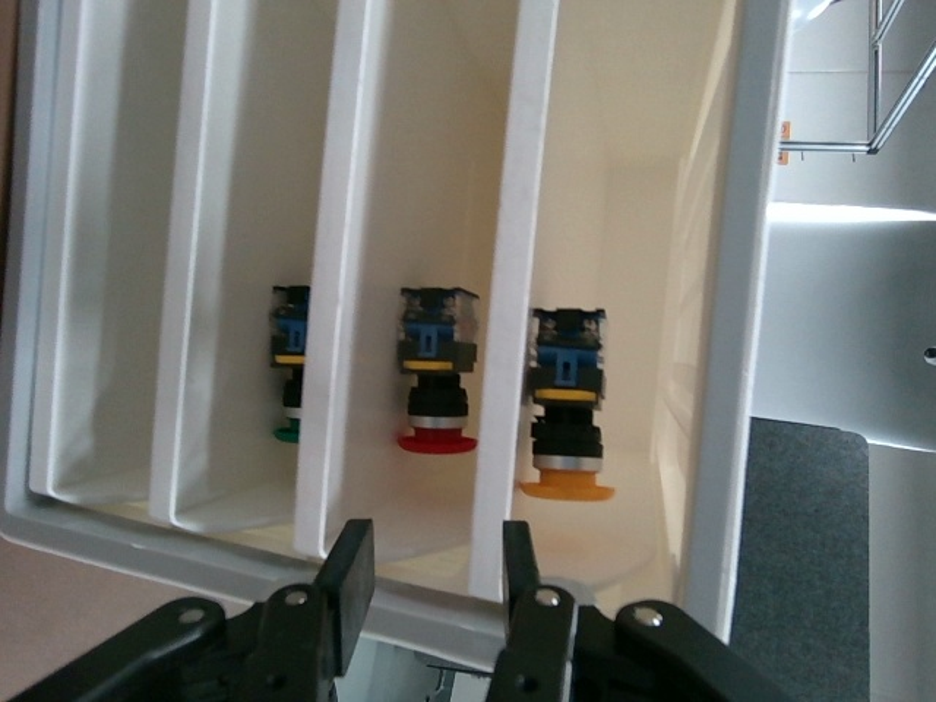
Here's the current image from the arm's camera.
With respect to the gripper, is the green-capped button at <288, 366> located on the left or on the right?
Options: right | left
left
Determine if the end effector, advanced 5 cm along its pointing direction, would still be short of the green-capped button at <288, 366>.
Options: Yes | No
Yes
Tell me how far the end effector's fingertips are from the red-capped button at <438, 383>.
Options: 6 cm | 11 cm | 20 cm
11 cm
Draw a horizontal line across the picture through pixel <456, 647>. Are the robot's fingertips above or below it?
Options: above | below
above
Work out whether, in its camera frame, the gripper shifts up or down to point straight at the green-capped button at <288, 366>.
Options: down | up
up
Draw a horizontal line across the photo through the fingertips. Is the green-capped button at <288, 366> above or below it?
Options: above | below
above
